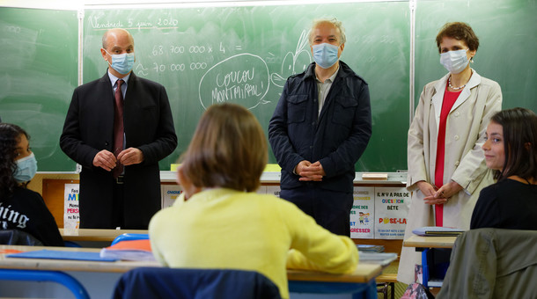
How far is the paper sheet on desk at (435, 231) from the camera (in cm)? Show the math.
Endpoints: (411, 231), (464, 231)
Actual span ≈ 24.1 cm
Span in the image = 464 − 411 = 53 px
Focal length ≈ 630 px
Depth = focal length × actual span ÷ span in the image = 630 × 24.1 ÷ 53 = 286.5 cm
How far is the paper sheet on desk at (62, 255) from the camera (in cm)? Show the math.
Endpoints: (7, 254), (119, 259)
Actual span ≈ 34.8 cm
Span in the image = √((119 − 7)² + (259 − 254)²) = 112 px
Depth = focal length × actual span ÷ span in the image = 630 × 34.8 ÷ 112 = 195.8 cm
